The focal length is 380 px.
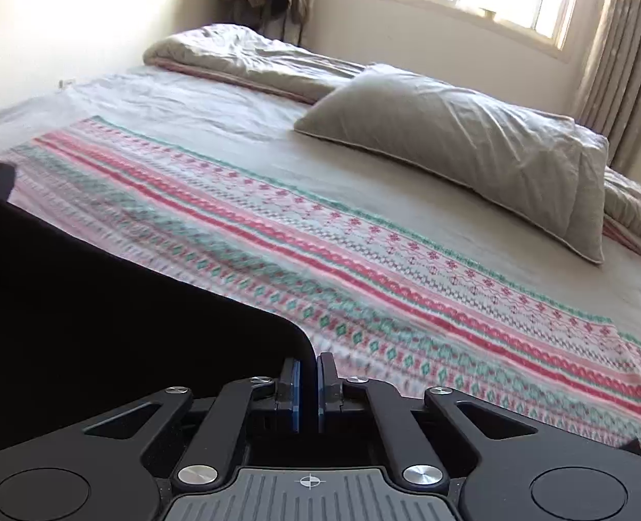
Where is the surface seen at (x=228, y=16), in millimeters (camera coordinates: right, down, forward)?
(-552, -1484, 1923)

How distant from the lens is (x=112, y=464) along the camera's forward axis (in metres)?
0.052

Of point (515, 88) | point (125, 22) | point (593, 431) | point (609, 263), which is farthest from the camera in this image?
point (515, 88)

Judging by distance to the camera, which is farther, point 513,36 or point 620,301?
point 513,36

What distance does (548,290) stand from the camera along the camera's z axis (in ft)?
1.573

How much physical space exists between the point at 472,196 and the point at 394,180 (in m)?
0.155

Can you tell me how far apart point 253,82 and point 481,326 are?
0.891 metres

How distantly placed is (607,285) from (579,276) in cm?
7.1

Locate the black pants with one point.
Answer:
[79, 315]

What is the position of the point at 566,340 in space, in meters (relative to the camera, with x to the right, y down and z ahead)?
(0.311, 0.098, 0.401)

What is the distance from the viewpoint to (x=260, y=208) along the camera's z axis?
498mm

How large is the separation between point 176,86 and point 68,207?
2.028 feet

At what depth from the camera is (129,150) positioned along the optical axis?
56.3 cm

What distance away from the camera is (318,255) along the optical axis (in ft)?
1.432

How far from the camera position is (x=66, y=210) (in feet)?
1.364

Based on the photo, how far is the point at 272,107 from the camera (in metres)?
0.855

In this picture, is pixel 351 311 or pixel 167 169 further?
pixel 167 169

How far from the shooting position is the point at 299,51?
4.068 ft
